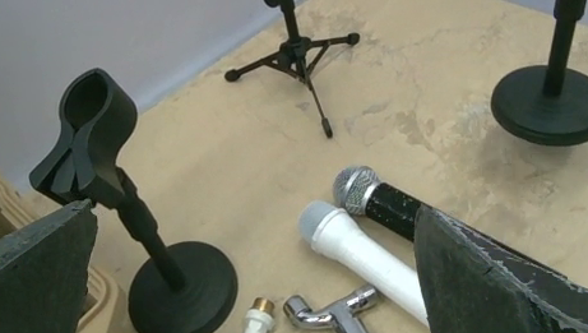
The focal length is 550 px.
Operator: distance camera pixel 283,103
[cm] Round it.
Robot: 72 cm
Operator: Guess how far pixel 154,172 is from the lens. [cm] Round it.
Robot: 68 cm
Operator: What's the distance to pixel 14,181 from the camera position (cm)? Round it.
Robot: 70 cm
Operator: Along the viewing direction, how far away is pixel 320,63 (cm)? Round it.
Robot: 77 cm
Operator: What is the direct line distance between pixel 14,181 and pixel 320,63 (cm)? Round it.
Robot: 44 cm
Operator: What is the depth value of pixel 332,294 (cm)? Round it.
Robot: 53 cm
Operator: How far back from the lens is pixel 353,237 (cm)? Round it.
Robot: 52 cm
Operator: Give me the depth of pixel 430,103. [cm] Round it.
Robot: 67 cm
